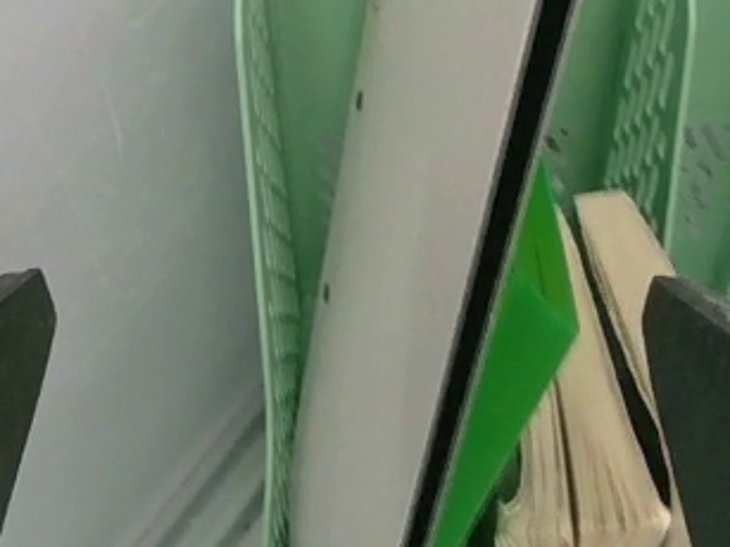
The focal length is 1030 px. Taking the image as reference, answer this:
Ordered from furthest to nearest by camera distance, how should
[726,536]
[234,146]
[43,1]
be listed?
[234,146] → [43,1] → [726,536]

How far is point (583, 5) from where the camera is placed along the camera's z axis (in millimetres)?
435

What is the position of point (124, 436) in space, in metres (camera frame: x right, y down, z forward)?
(-0.117, 0.079, 0.508)

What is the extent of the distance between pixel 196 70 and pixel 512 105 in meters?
0.264

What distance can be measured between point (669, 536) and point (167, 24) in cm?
26.1

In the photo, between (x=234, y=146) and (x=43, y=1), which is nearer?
(x=43, y=1)

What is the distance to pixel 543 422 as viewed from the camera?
32.2cm

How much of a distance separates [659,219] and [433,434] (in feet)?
0.650

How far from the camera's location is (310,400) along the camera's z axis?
414 mm

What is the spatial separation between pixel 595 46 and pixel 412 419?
259mm

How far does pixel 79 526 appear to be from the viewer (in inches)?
19.92

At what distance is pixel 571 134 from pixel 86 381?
0.813 feet

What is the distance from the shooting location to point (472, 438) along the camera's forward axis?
0.258m

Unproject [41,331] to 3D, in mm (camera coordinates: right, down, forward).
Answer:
(-46, 8, 148)

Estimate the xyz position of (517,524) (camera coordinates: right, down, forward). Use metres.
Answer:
(0.045, 0.073, 0.309)

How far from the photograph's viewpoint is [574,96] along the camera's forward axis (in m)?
0.464

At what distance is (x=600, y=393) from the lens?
1.065ft

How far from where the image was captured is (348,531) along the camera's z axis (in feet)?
1.008

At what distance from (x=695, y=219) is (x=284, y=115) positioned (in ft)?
0.741

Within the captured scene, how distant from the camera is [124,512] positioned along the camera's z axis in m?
0.542

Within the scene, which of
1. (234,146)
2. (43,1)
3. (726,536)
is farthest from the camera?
(234,146)

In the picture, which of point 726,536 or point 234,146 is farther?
point 234,146
